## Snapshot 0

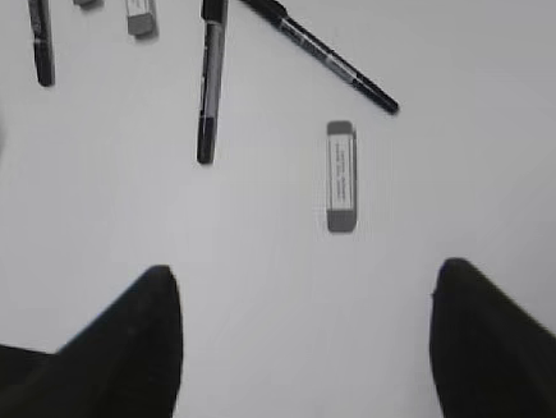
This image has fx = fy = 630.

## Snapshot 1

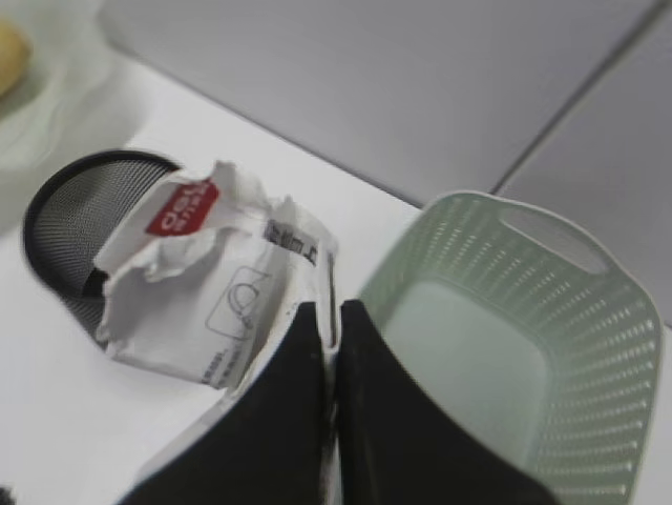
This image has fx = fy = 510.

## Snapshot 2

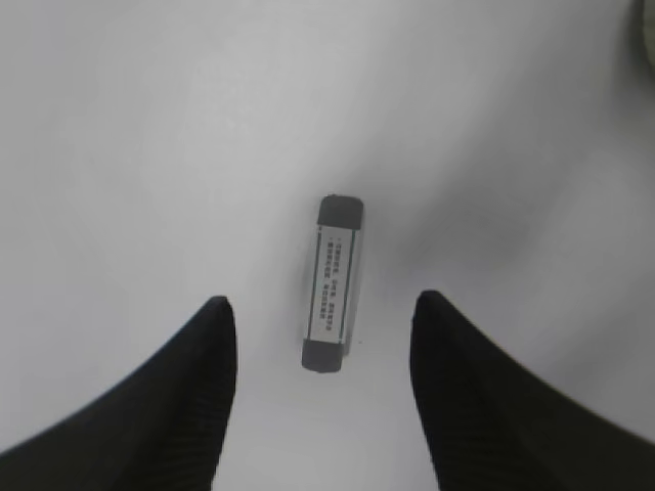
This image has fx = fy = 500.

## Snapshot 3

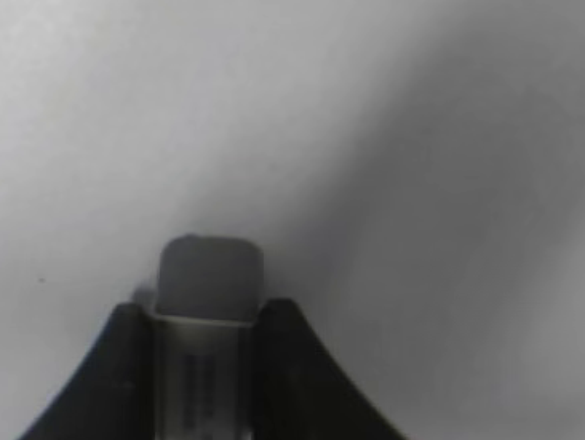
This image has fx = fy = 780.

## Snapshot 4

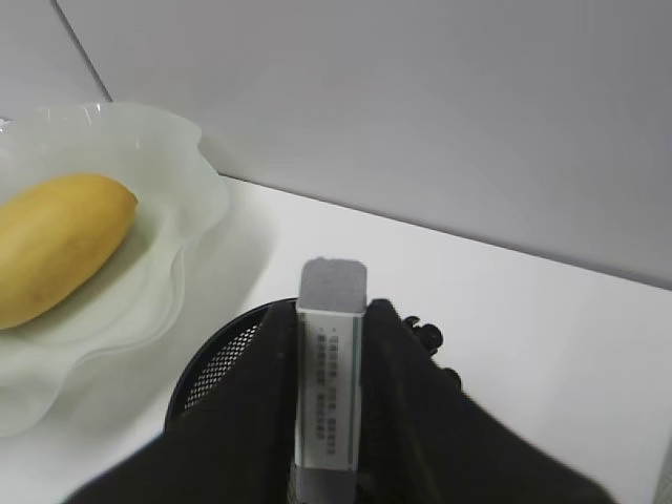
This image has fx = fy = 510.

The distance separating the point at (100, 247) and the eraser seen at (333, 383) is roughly 23.5 cm.
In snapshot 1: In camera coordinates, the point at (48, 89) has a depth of 38.0 cm.
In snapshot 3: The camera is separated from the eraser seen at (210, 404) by 12.0 cm.
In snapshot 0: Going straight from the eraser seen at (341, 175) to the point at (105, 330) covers 28.0 cm.
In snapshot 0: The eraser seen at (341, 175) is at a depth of 36.5 cm.
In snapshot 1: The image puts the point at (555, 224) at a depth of 28.0 cm.
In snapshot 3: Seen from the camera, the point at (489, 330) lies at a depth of 12.6 cm.
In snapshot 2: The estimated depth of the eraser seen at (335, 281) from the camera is 18.1 cm.
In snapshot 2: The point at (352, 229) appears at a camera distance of 17.7 cm.
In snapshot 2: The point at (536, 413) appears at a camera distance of 7.2 cm.
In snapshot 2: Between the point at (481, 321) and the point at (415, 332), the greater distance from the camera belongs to the point at (481, 321).
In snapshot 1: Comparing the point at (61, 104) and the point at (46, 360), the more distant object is the point at (61, 104).
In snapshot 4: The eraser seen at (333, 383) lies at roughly 11.4 cm from the camera.
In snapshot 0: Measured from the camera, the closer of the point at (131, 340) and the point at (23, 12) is the point at (131, 340).
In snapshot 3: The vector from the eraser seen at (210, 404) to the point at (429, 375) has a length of 3.6 cm.
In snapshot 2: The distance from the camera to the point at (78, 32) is 17.1 cm.
